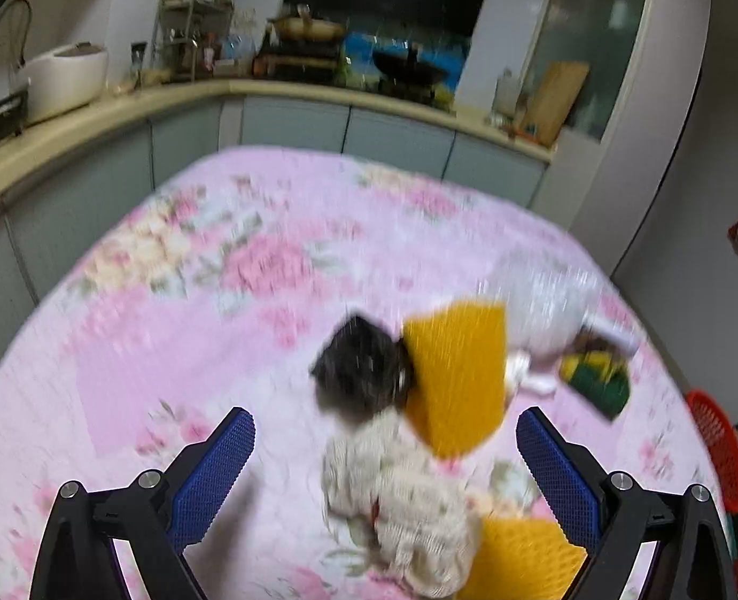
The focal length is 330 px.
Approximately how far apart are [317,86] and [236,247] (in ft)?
2.992

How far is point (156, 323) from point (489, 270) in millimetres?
317

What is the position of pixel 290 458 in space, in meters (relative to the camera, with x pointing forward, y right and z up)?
(0.149, -0.040, -0.079)

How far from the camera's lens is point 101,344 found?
16.8 cm

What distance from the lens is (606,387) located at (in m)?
0.208

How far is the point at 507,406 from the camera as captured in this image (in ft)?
0.662

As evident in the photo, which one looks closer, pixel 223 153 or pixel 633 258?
pixel 223 153

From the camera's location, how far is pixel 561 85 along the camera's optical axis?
0.907 meters

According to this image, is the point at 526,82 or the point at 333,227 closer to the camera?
the point at 333,227

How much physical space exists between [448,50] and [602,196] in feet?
3.309

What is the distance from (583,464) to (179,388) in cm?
19.3

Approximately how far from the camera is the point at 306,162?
1.483 ft

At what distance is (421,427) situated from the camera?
0.170 meters

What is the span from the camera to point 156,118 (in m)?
0.560

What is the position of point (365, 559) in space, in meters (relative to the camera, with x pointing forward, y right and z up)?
(0.114, -0.003, -0.116)

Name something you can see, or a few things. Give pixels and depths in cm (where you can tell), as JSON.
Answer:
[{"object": "pink floral tablecloth", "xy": [180, 308], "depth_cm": 21.0}, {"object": "cream crumpled wad", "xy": [410, 510], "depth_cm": 10.2}, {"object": "green-yellow wrapper", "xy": [597, 377], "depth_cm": 21.4}, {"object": "clear plastic bag", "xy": [549, 302]}]

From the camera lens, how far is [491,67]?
1.245 metres

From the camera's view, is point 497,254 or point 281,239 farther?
point 497,254
